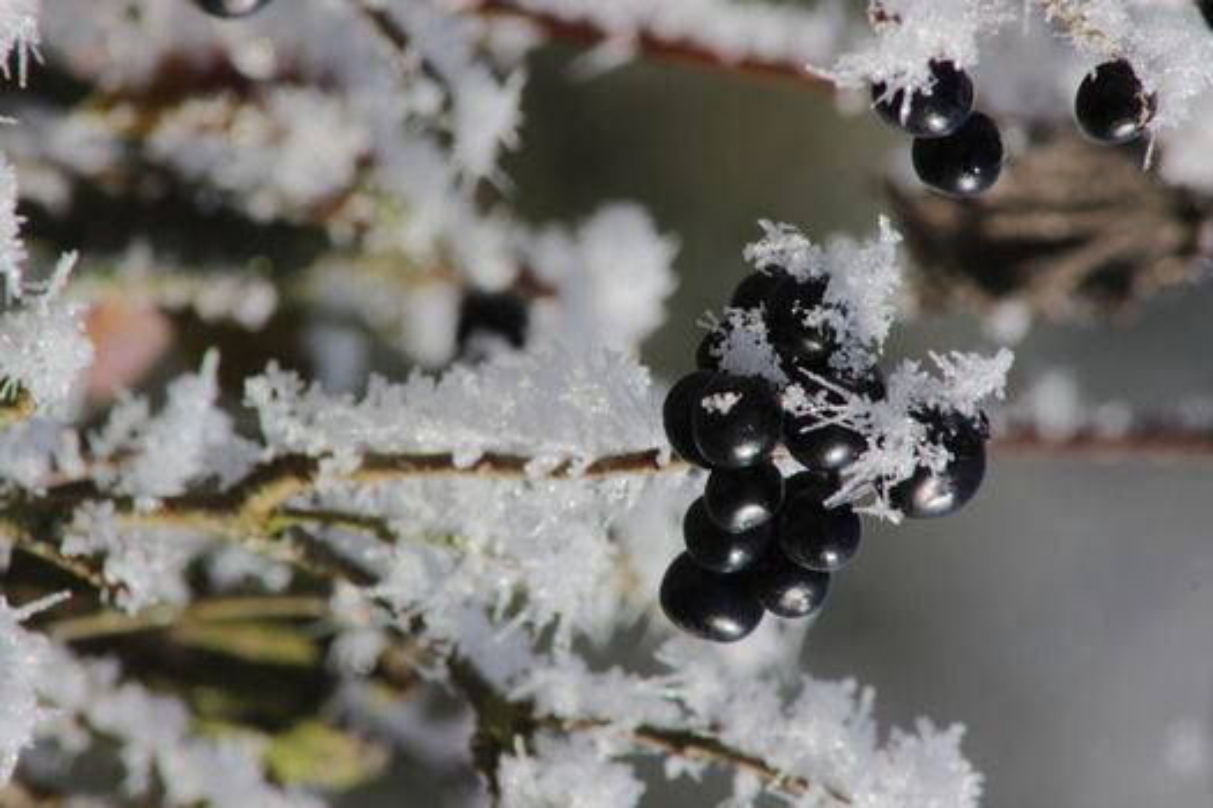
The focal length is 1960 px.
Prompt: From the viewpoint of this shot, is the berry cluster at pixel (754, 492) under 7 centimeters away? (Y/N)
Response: N

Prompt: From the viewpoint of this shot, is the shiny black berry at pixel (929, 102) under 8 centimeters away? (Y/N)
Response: N

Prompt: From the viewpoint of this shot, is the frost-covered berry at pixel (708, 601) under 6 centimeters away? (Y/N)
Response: N

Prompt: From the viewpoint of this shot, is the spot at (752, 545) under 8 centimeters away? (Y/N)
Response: N

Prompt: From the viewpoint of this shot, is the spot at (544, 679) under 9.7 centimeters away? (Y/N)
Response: N

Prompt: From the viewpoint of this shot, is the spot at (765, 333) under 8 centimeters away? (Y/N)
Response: N

